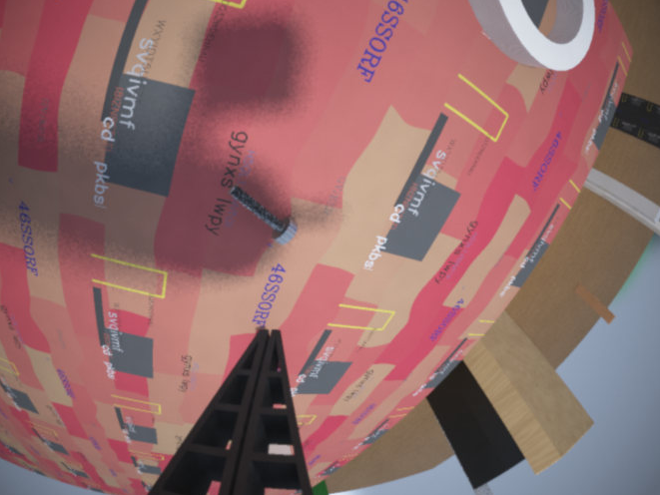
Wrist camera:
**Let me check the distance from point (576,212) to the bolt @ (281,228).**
About 1882 millimetres.

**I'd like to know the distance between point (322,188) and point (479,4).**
About 139 millimetres.

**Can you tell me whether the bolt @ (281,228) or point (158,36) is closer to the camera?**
Point (158,36).

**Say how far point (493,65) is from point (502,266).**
About 172 millimetres.

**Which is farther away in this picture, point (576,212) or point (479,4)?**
Point (576,212).

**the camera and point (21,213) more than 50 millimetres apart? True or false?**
True.

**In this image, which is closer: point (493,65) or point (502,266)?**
Point (493,65).

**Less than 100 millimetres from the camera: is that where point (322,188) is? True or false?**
False.

